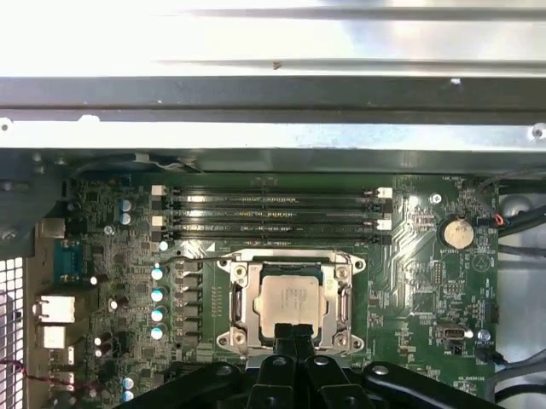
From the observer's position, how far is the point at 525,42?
24.6cm

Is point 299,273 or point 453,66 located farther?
point 453,66

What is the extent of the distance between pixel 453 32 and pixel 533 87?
0.683 feet

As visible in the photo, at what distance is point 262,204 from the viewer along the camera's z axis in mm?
234

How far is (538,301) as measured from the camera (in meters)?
0.244

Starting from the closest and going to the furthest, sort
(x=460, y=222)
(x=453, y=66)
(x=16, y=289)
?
(x=16, y=289), (x=460, y=222), (x=453, y=66)

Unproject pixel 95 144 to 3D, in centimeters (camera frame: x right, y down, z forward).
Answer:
(-4.6, -1.7, 8.8)

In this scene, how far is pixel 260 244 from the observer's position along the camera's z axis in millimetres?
236

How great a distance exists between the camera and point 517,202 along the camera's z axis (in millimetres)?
245

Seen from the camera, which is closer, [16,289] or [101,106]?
[101,106]

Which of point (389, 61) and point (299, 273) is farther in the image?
point (389, 61)

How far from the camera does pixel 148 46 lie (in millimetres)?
259

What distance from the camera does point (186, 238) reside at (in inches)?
9.28

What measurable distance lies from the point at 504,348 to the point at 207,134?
0.273m

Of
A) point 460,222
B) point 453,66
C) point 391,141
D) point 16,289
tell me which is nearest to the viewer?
point 391,141

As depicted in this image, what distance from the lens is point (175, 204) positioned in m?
0.231

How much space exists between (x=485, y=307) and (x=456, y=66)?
0.581 feet

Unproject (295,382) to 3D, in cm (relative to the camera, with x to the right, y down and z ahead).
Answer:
(0.7, 5.3, 10.2)

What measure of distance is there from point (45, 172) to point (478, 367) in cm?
30.0

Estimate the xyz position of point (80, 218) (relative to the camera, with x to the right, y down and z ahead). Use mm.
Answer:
(-132, 7, 234)

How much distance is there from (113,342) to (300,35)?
10.29 inches

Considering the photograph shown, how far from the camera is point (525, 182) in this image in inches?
9.57

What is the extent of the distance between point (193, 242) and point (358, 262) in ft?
0.380
